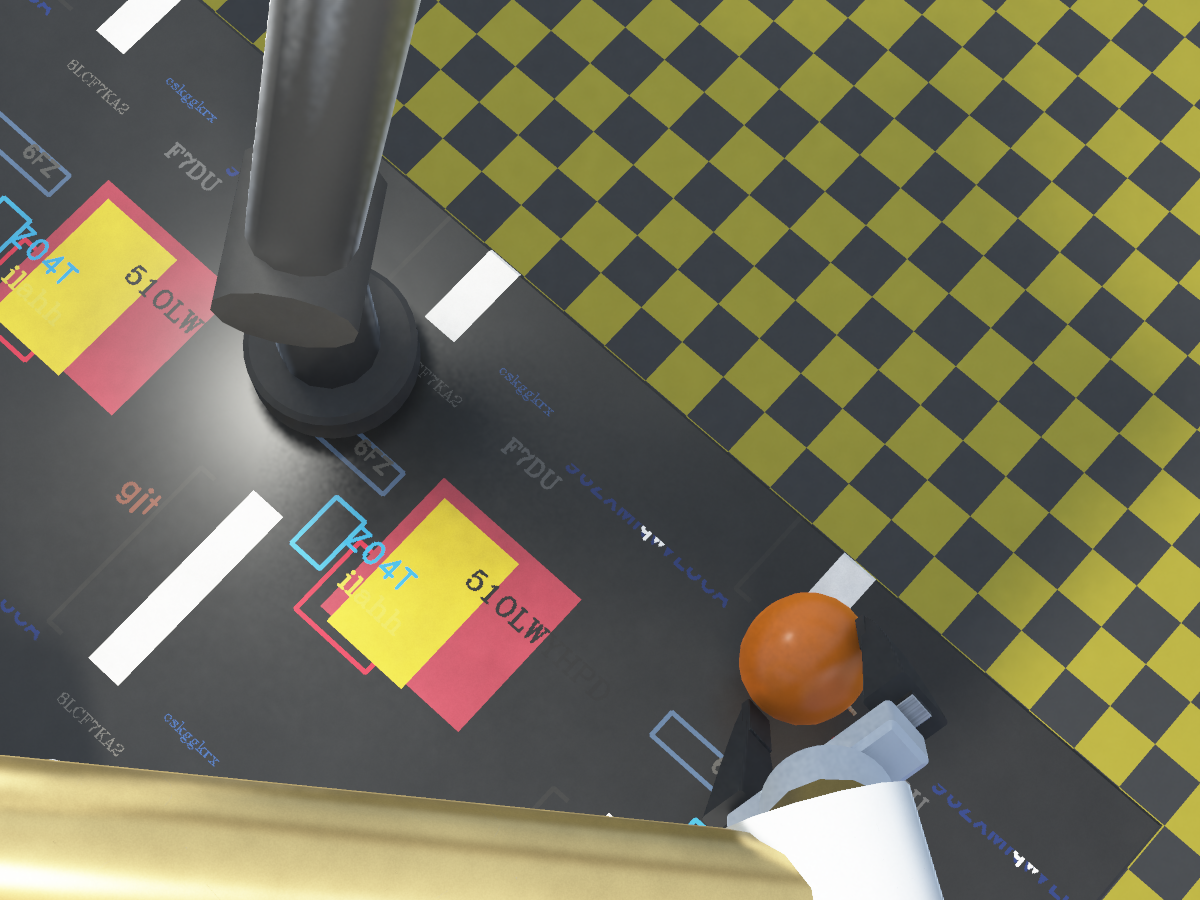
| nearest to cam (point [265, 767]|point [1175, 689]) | point [265, 767] |
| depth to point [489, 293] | 1.53 m |
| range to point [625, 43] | 2.46 m |
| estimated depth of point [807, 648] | 1.34 m |
